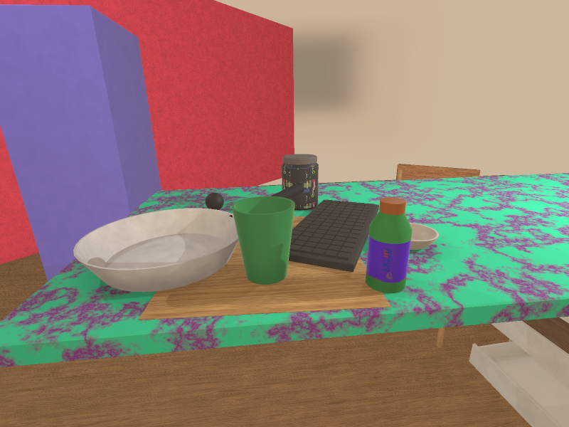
Of the pan at x=163, y=247 and pixel x=246, y=230, the one in front from the camera's view is pixel x=246, y=230.
Along the camera's viewing axis, the cup at x=264, y=236 is 0.37 meters out.
Of the keyboard at x=333, y=234 and the bottle at x=388, y=247, the camera is farther from the keyboard.
From the look of it, pixel x=313, y=344 is 1.59 meters from the camera.
The estimated depth of pixel x=387, y=238 from the camera is 0.35 meters.
